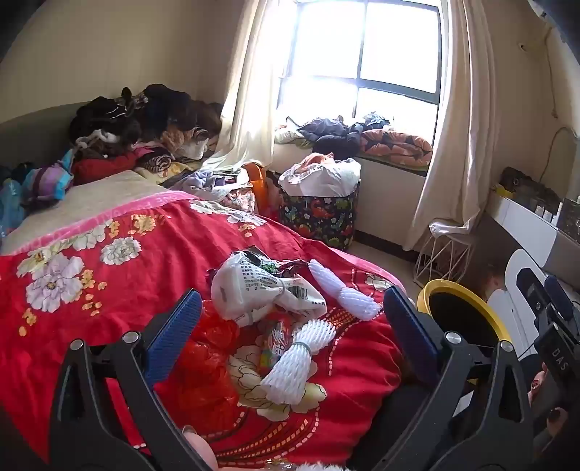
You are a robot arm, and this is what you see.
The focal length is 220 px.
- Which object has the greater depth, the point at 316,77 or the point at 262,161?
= point at 316,77
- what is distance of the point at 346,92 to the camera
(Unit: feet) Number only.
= 6.6
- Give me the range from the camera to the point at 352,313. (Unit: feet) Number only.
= 1.0
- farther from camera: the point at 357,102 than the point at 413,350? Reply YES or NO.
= YES
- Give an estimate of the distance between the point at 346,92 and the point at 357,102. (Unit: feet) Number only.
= 0.6
